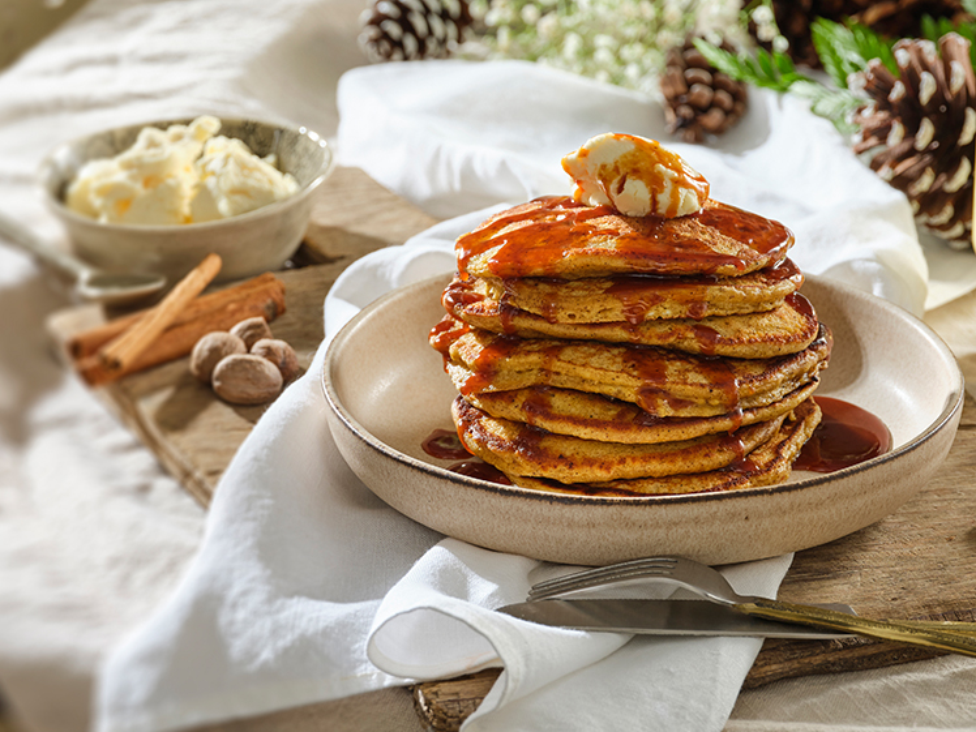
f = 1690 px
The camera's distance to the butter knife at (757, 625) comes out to 49.8 cm.
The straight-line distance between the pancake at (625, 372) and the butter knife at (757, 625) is 8.7 cm.
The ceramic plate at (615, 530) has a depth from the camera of 49.8 cm.
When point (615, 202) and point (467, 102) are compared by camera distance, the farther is point (467, 102).
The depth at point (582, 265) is 51.8 cm.
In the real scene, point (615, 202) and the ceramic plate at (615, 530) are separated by 11.0 cm, point to point.
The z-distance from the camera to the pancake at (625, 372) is 51.9 cm.
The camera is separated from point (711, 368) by 52.6 cm.
